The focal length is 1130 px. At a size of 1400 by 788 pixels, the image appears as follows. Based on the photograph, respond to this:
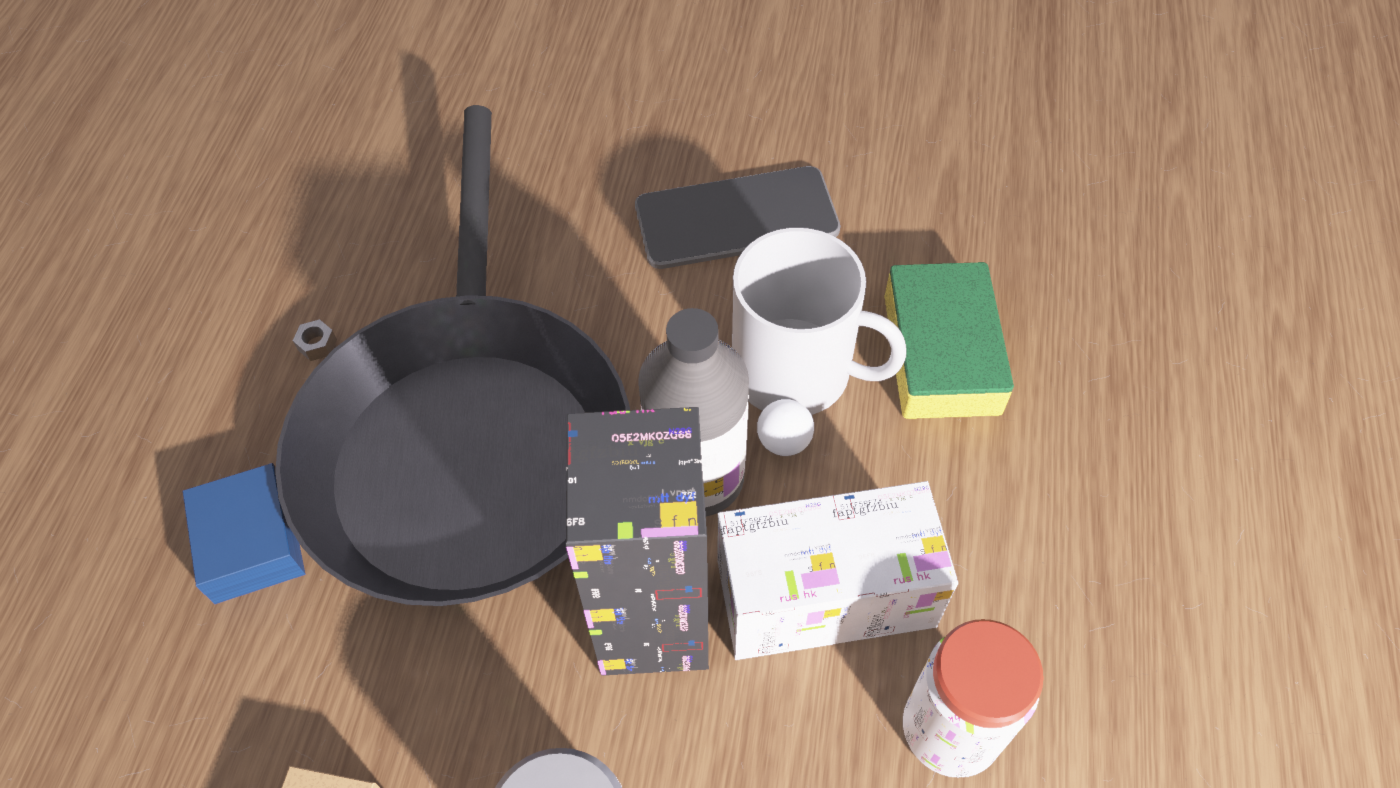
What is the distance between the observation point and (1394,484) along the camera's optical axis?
2.594 feet

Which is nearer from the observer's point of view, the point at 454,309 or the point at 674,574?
the point at 674,574

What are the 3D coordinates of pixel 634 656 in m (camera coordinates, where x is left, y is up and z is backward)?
(0.040, -0.162, -0.697)

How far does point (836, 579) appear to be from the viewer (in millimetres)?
676

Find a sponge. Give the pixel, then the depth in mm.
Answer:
(949, 340), 813 mm

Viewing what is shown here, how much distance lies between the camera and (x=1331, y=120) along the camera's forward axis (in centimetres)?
97.4

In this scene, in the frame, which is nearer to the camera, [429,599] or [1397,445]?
[429,599]

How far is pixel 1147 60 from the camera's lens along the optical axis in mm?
1015

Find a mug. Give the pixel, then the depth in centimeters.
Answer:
[803,297], 84.0 centimeters

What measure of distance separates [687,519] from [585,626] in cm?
21.9

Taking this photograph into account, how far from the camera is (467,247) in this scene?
84.4cm

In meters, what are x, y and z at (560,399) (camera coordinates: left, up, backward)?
(0.102, -0.004, -0.830)

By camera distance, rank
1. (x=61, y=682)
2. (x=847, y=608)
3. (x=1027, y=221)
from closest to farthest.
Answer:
(x=847, y=608) < (x=61, y=682) < (x=1027, y=221)

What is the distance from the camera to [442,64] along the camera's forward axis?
1022mm

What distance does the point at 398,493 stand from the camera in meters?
0.791

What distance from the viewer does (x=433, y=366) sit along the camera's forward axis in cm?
84.6

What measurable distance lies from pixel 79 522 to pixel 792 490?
0.497 m

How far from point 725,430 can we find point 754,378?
4.50 inches

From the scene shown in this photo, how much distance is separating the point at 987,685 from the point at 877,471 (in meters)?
0.225
